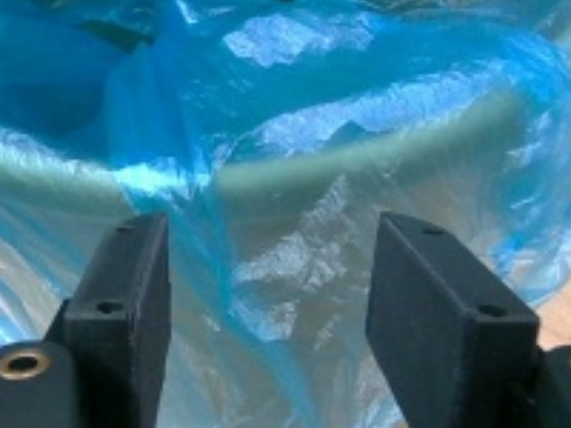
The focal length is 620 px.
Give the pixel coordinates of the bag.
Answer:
[235,281]

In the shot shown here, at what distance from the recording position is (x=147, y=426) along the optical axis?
0.259 feet

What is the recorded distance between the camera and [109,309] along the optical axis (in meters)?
0.072

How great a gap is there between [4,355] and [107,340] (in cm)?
1.2

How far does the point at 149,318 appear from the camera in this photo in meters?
0.080

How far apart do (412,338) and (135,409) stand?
0.131 ft

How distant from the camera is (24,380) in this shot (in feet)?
0.206

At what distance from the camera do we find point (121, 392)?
0.072 meters

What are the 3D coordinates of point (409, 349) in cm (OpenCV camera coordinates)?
(1.7, 2.0, 9.1)

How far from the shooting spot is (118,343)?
0.230 feet

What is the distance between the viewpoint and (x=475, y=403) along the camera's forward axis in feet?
0.255

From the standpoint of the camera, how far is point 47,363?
66mm

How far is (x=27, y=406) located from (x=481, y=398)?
0.173 feet

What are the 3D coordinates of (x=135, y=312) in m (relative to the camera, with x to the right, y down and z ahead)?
(-0.018, 0.012, 0.071)
